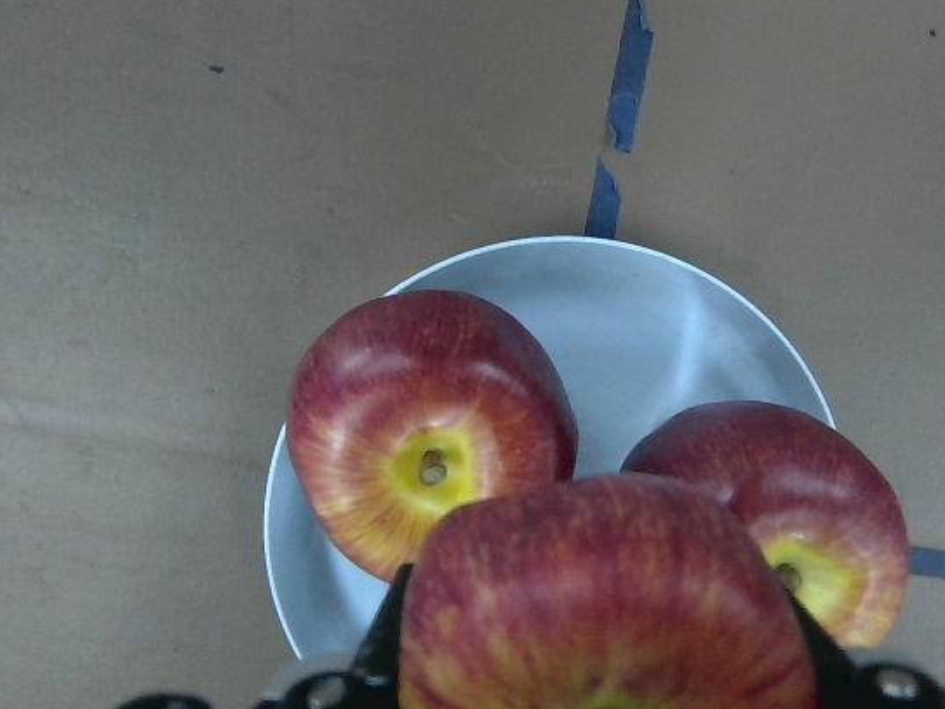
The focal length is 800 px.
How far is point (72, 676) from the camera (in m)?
0.27
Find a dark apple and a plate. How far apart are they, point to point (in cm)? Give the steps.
Dark apple: at (432, 408), depth ≈ 19.0 cm
Plate: at (648, 338), depth ≈ 25.7 cm
Gap in the image plane ≈ 6.2 cm
Depth gap = 25.7 − 19.0 = 6.7 cm
Straight-line distance = √(gap in the image plane² + depth gap²) = √(6.2² + 6.7²) = 9.1 cm
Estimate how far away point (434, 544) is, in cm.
12.2
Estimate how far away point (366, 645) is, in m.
0.12
